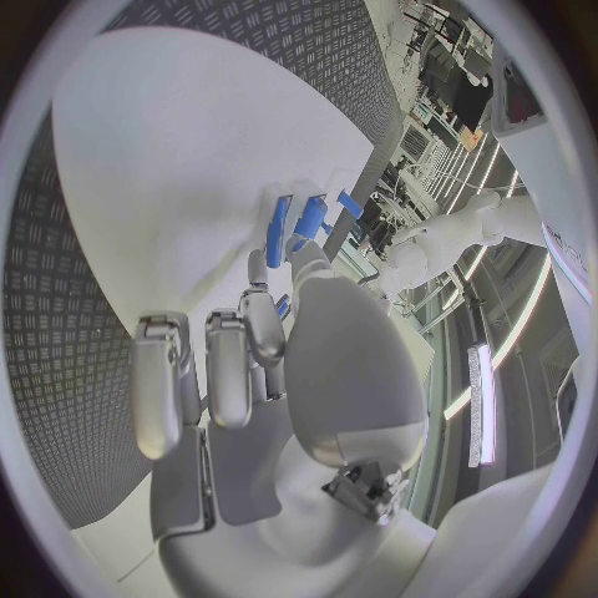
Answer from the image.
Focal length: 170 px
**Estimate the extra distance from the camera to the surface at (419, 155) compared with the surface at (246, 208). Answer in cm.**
156.3cm.

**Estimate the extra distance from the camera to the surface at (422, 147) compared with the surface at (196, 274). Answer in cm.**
148.3cm.

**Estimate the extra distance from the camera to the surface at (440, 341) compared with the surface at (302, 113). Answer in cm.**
191.2cm.

